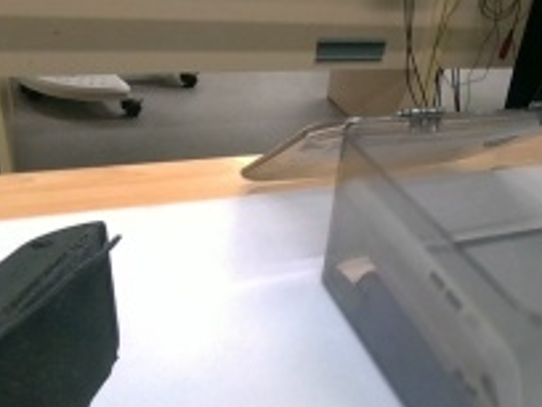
closest to lens, point (81, 144) or point (211, 200)	point (211, 200)
point (128, 67) depth estimate	1.39 m
point (115, 129)-point (314, 14) closer to camera	point (314, 14)
